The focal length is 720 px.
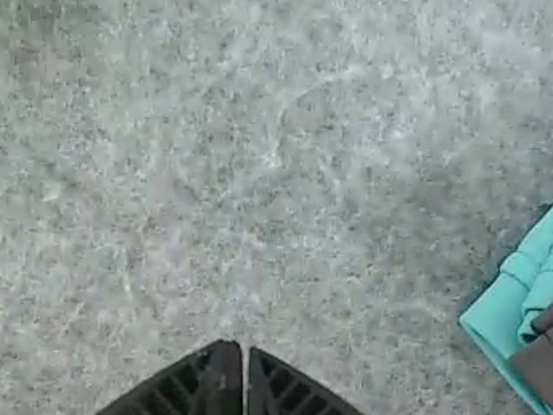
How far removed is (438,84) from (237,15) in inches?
2.35

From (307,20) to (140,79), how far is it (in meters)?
0.048

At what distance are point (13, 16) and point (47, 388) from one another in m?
0.103

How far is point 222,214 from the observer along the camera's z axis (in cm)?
20.7

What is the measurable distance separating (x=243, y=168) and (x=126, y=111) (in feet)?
0.116

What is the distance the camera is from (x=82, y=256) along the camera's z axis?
0.206m

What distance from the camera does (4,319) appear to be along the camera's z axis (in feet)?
0.677

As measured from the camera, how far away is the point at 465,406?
0.224m

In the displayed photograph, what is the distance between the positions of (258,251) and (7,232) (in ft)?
0.229

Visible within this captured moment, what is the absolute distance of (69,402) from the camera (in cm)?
21.2

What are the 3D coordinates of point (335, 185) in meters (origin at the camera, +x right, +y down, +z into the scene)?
(0.017, -0.006, 0.209)

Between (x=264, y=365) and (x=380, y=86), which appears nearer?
(x=264, y=365)

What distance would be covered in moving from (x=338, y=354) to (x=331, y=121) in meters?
0.070

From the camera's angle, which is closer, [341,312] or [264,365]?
[264,365]

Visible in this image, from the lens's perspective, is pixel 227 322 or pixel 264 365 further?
pixel 227 322

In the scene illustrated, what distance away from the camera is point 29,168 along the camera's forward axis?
201mm

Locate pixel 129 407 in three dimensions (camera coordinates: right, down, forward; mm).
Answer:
(-23, 31, 111)

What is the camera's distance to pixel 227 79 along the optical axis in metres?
0.202

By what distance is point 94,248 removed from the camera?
20.6 centimetres

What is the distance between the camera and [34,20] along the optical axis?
0.640 feet

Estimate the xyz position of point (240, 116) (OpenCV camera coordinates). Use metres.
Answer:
(-0.010, -0.025, 0.204)
